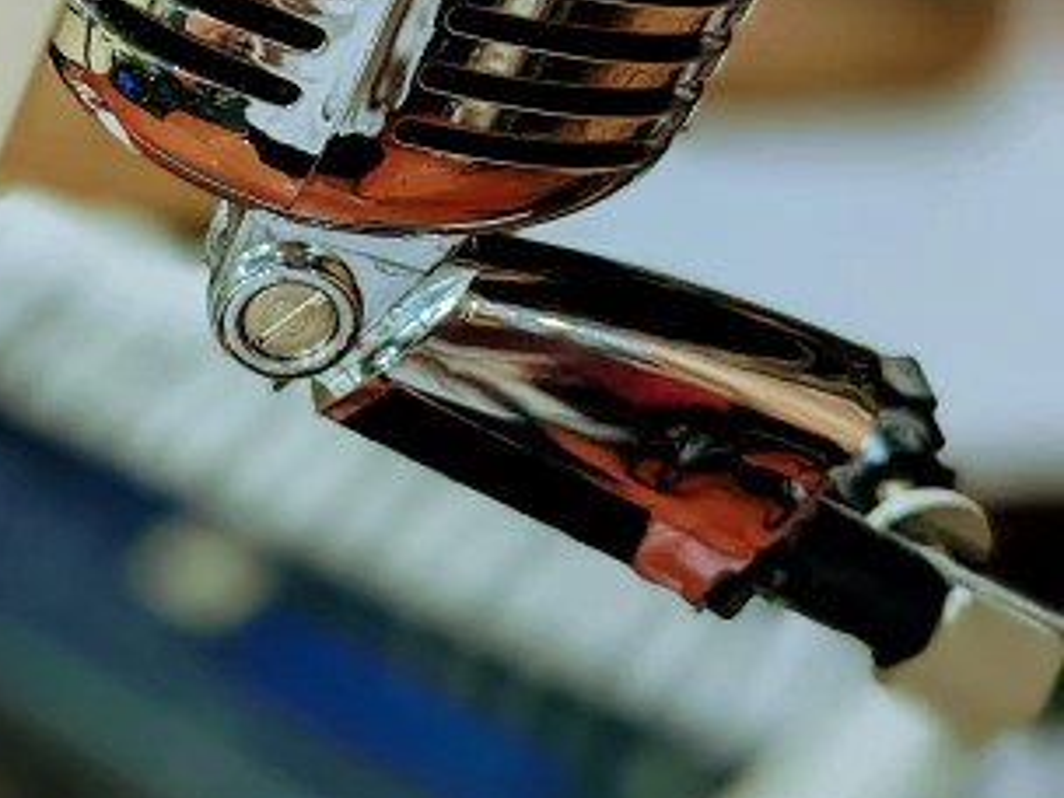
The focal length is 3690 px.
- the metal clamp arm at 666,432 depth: 20 inches
